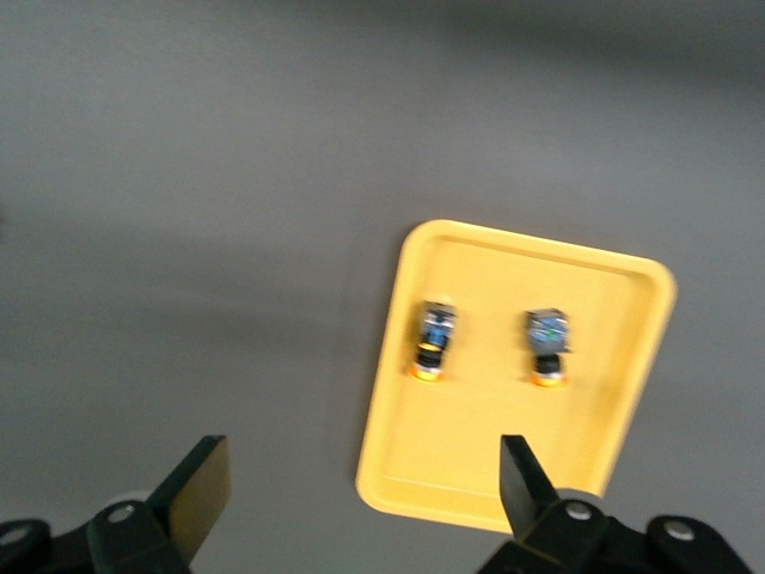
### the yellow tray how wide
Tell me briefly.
Probably around 268 millimeters.

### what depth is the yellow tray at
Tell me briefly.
About 530 millimeters.

